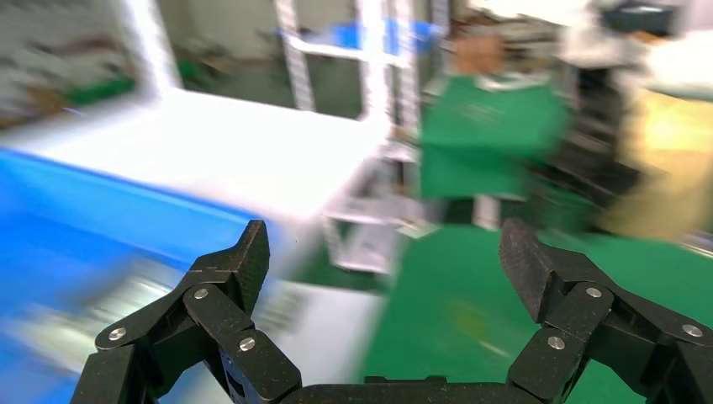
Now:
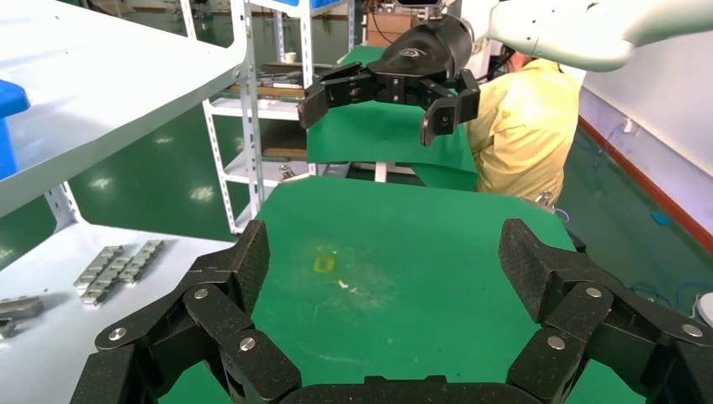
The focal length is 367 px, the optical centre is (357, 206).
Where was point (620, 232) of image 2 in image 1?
out of view
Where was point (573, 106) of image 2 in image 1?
out of view
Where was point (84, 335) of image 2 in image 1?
hidden
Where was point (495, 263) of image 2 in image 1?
hidden
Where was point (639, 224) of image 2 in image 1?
out of view
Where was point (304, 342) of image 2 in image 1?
out of view
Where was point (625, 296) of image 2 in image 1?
on the gripper
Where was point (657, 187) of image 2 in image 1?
out of view
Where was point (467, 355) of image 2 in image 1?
out of view
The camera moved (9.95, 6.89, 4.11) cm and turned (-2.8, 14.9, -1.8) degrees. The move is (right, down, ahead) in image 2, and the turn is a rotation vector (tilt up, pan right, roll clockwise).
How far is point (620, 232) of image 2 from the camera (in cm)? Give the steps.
In image 1: out of view, so can't triangulate
Depth ≈ 220.1 cm
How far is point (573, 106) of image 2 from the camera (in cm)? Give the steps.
In image 1: out of view, so can't triangulate
Depth ≈ 135.0 cm
